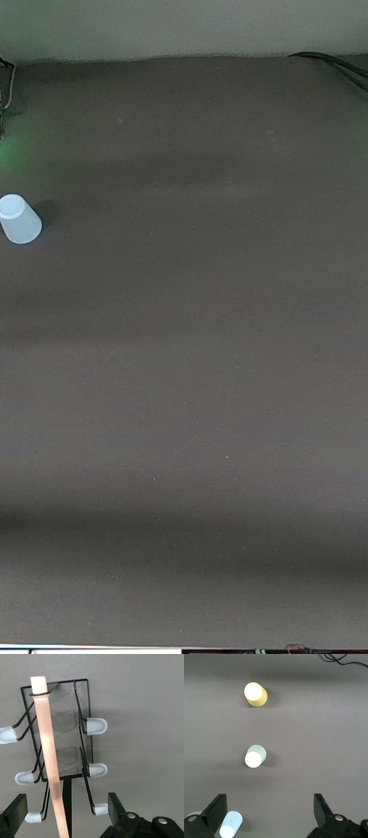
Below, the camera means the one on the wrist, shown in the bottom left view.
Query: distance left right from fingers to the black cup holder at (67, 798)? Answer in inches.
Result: left 0.4
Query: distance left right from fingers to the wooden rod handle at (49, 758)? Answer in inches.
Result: left 0.7
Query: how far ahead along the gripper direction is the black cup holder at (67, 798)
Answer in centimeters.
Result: 13.9
